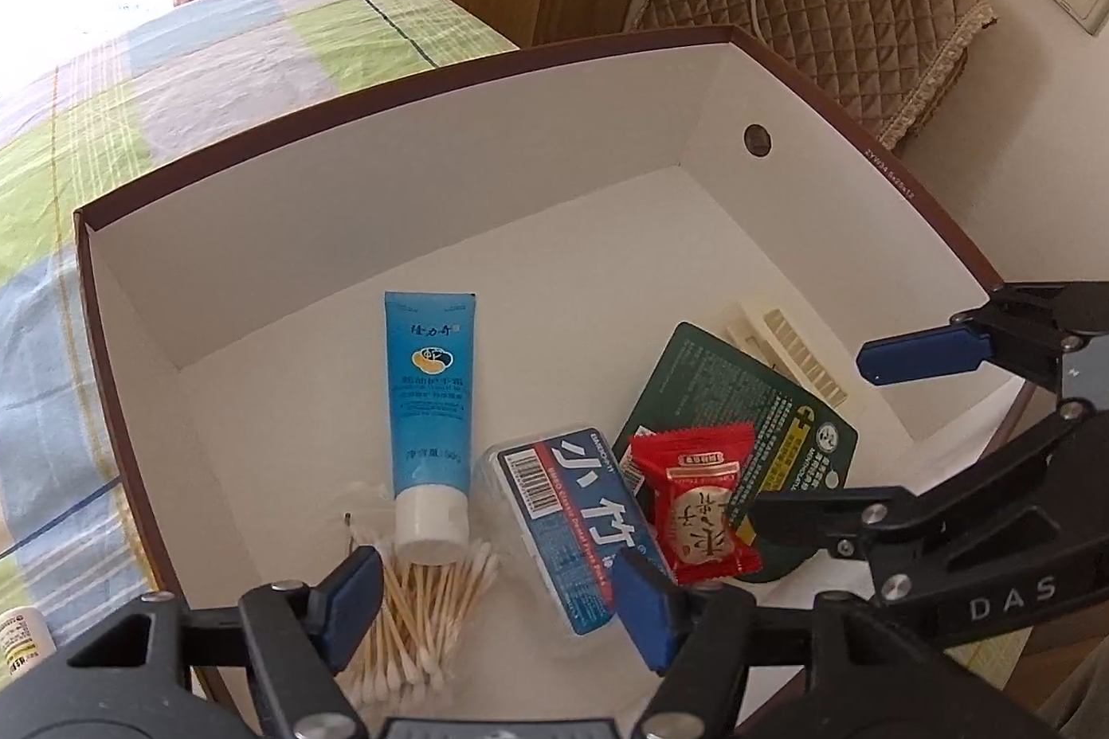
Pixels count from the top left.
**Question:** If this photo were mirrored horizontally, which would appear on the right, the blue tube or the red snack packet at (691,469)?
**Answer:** The blue tube

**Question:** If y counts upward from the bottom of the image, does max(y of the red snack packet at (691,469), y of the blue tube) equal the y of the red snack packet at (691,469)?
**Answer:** No

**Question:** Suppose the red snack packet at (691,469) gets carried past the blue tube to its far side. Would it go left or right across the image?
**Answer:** Left

